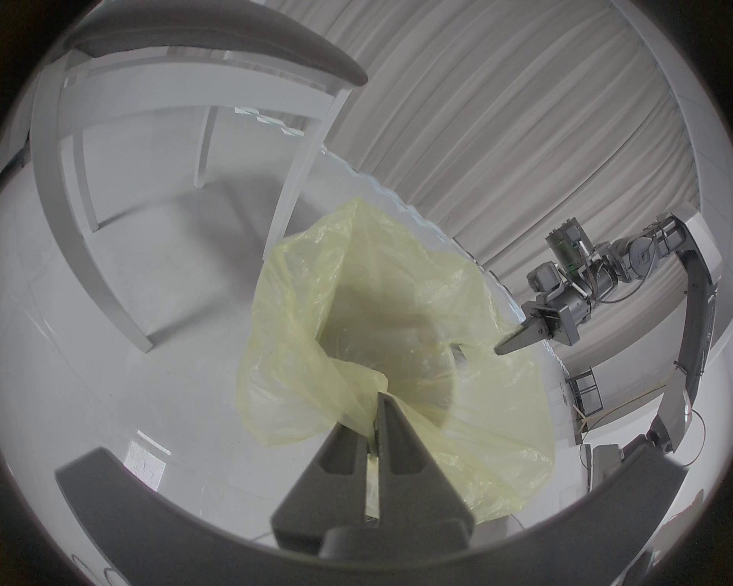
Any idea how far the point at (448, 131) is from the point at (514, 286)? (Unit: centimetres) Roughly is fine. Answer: 133 centimetres
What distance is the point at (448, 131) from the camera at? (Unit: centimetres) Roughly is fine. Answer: 92 centimetres
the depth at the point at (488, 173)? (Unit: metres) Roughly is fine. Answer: 1.01 metres
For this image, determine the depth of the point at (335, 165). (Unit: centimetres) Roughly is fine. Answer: 108 centimetres
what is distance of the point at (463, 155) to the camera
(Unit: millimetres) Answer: 986 millimetres
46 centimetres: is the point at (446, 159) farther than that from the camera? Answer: yes
